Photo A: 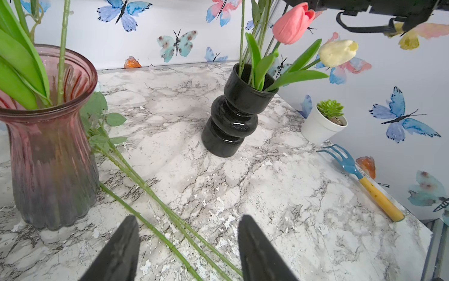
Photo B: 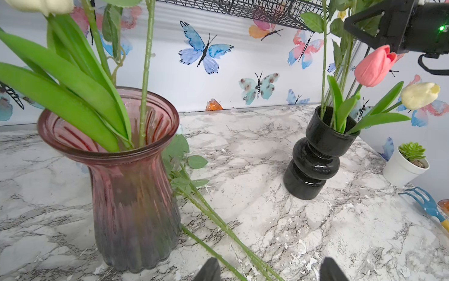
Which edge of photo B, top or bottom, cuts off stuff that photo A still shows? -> bottom
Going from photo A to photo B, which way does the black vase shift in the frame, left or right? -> right
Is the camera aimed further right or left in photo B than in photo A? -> left
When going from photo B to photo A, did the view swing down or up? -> down
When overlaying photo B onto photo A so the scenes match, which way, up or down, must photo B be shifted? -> up
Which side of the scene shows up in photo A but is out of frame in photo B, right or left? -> right
